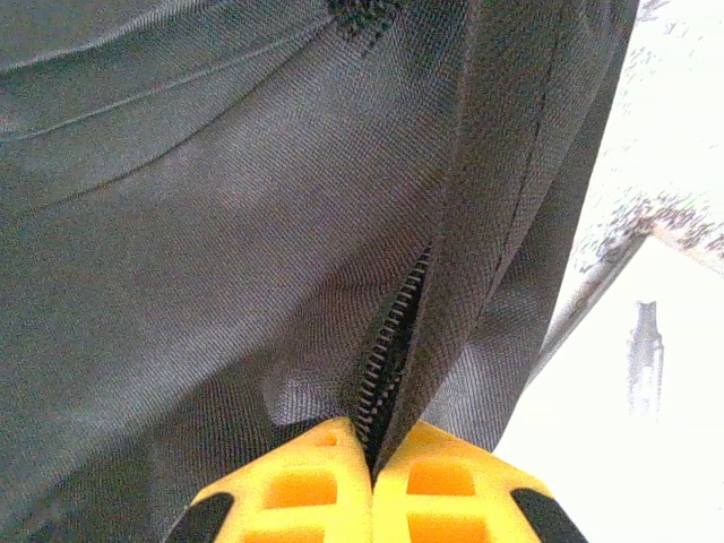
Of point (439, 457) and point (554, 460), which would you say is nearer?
point (439, 457)

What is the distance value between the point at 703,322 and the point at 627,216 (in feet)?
0.182

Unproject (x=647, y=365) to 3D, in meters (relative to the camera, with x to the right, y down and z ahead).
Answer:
(0.128, 0.043, 0.198)

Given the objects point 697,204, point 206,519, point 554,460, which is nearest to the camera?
point 206,519

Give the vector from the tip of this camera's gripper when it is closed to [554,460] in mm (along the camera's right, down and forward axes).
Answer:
(93, 59, 125)

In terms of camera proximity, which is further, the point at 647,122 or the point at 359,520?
the point at 647,122

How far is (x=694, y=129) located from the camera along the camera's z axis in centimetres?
18.6

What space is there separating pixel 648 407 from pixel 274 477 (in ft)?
0.644

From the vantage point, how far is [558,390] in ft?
0.705

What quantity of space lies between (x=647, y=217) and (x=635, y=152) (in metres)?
0.030

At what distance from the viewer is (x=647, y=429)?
0.200m

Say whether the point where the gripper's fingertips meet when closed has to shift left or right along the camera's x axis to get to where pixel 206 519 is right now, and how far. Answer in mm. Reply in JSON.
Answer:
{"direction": "left", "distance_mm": 22}

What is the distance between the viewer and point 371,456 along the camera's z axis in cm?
7.6

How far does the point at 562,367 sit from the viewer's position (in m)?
0.214

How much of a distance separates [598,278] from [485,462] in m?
0.165

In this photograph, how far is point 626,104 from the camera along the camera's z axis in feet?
0.644

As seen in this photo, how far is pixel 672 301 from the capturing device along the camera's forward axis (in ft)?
0.634

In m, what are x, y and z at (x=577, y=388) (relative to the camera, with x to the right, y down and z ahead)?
(0.102, 0.057, 0.212)

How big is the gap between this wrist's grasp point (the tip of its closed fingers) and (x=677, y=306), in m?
0.170

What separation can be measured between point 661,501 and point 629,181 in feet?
0.482

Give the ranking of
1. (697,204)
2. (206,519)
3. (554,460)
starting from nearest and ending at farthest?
(206,519), (697,204), (554,460)

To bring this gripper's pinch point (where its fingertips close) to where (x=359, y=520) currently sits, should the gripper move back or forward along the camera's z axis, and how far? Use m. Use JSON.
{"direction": "back", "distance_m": 0.035}

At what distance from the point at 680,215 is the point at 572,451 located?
0.121 m

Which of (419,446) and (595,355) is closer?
(419,446)

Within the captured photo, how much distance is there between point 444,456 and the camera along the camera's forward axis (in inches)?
2.85

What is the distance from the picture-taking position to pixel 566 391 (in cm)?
21.4

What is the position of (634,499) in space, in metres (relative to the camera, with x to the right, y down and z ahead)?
(0.126, 0.107, 0.205)
